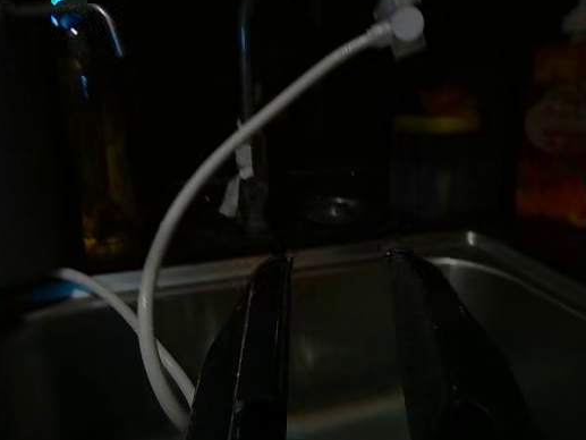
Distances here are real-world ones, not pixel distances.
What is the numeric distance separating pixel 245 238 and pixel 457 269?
0.254m

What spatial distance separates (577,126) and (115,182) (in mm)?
509

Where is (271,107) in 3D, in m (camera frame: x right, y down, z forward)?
(-0.019, -0.102, 0.408)

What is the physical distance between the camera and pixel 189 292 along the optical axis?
1.577 ft

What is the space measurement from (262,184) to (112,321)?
0.205m

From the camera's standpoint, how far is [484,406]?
0.211 ft

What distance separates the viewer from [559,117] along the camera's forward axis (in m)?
0.505

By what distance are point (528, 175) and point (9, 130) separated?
55.0cm

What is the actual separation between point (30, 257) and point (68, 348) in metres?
0.096

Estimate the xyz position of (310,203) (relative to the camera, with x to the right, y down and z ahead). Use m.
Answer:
(0.023, -0.022, 0.596)

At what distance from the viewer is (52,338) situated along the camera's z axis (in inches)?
17.56

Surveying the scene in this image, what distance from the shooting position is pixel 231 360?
0.074m

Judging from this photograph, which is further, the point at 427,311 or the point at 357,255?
the point at 357,255

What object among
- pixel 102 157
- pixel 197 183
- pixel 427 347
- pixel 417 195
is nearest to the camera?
pixel 427 347

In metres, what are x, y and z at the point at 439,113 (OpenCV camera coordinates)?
(0.180, -0.130, 0.550)

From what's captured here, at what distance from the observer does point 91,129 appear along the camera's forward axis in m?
0.458

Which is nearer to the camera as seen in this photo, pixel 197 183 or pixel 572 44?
pixel 197 183

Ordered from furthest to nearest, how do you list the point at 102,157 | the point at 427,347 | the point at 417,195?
the point at 417,195
the point at 102,157
the point at 427,347

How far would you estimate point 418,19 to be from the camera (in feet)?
1.311

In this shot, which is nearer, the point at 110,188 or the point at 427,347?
the point at 427,347

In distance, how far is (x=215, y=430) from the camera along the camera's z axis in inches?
2.52

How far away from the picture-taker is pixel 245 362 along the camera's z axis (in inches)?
2.85

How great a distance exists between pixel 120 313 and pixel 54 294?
0.069 metres
